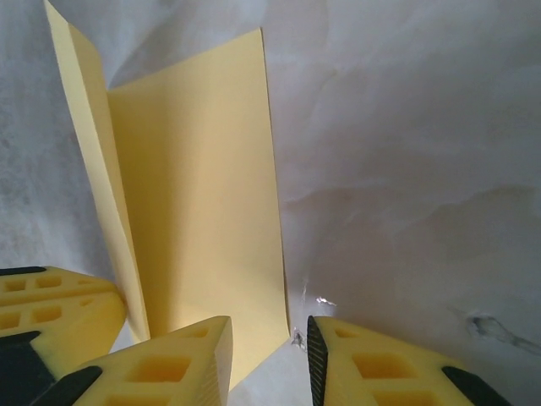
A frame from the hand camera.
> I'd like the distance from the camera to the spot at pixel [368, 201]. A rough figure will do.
8 centimeters
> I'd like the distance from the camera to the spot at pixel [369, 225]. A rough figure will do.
8 centimeters
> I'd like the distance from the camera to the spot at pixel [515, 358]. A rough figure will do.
7 centimeters
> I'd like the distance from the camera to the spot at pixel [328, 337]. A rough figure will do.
8 centimeters
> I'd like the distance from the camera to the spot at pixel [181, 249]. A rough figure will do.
14 centimeters
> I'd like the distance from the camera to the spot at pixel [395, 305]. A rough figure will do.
8 centimeters
